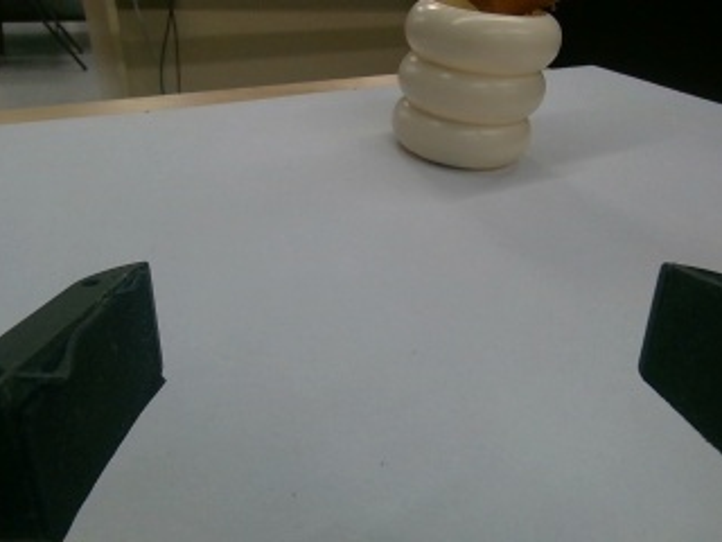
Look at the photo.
Input: So how far away from us is the surface at <262, 98> in this picture, in cm? No need to be exact. Digits only.
Output: 48
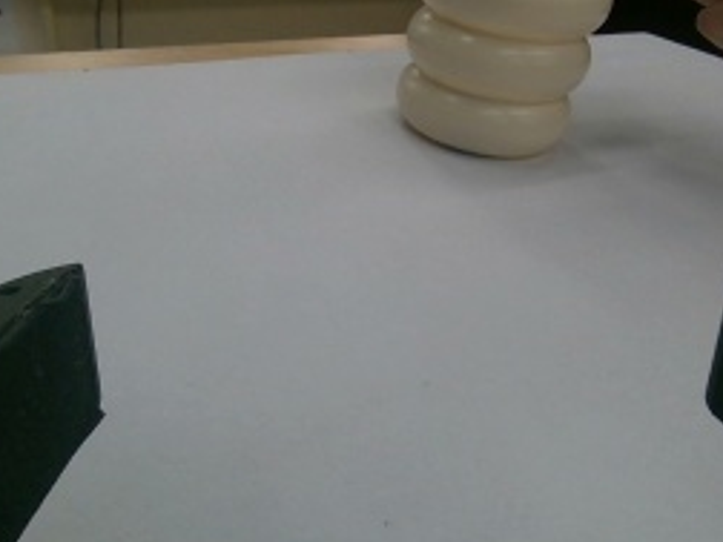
Input: So how far away from us is the surface at <414, 523> in this picture, in cm? No need to be exact. Digits only.
Output: 16
